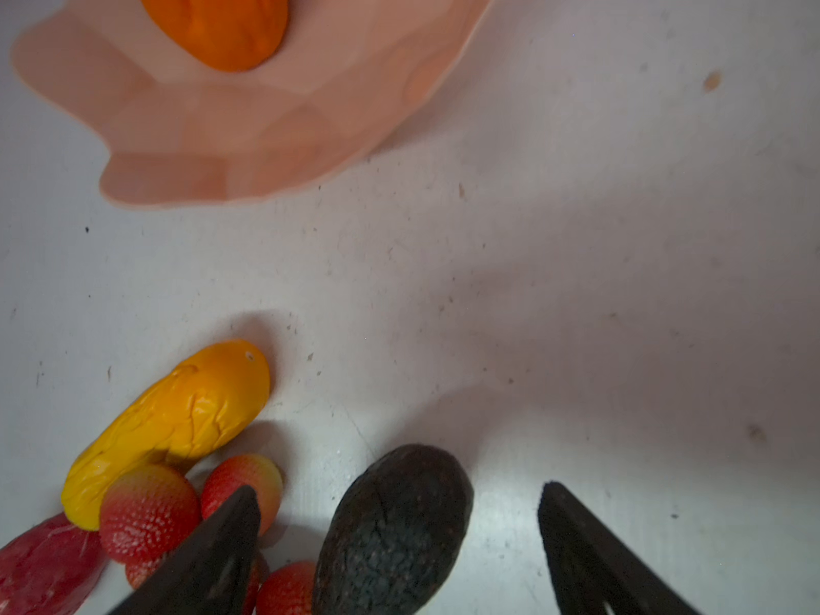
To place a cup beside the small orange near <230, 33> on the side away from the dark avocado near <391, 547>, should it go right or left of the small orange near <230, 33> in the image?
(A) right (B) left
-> (B) left
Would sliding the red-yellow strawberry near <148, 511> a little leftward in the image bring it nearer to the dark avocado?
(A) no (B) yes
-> (A) no
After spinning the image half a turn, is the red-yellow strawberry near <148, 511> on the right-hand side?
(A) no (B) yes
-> (B) yes
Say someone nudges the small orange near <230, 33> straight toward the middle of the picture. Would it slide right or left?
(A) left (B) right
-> (B) right
